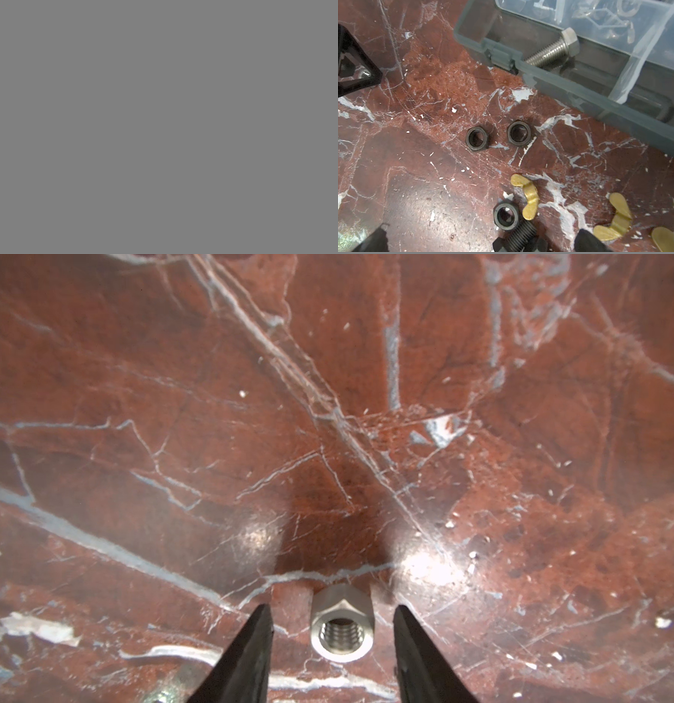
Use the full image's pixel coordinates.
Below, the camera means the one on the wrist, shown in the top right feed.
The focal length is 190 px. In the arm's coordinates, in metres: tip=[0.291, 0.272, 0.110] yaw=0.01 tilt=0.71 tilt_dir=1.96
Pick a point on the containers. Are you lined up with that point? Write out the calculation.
Containers: pixel (592, 19)
Where the gripper would land, going straight down: (505, 205)
Error right in the image ~ 0.081 m
Error up in the image ~ 0.146 m
Image right, in the arm's axes = (cos(yaw), sin(yaw)) = (cos(0.01), sin(0.01)) = (1.000, 0.010)
Image up, in the arm's axes = (-sin(yaw), cos(yaw)) = (-0.010, 1.000)
Move = error right * image right + error up * image up = 0.081 * (1.000, 0.010) + 0.146 * (-0.010, 1.000) = (0.080, 0.147) m
New position = tip + move = (0.291, 0.272) + (0.080, 0.147) = (0.371, 0.419) m
Length of the move = sqrt(0.080**2 + 0.147**2) = 0.167 m
Lined up (within 0.02 m)? 0.167 >= 0.02, so no
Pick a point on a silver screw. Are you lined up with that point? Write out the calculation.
Silver screw: pixel (551, 48)
Where the gripper would land, going straight down: (505, 205)
Error right in the image ~ 0.049 m
Error up in the image ~ 0.136 m
Image right, in the arm's axes = (cos(yaw), sin(yaw)) = (cos(0.01), sin(0.01)) = (1.000, 0.010)
Image up, in the arm's axes = (-sin(yaw), cos(yaw)) = (-0.010, 1.000)
Move = error right * image right + error up * image up = 0.049 * (1.000, 0.010) + 0.136 * (-0.010, 1.000) = (0.048, 0.136) m
New position = tip + move = (0.291, 0.272) + (0.048, 0.136) = (0.339, 0.408) m
Length of the move = sqrt(0.048**2 + 0.136**2) = 0.144 m
Lined up (within 0.02 m)? 0.144 >= 0.02, so no
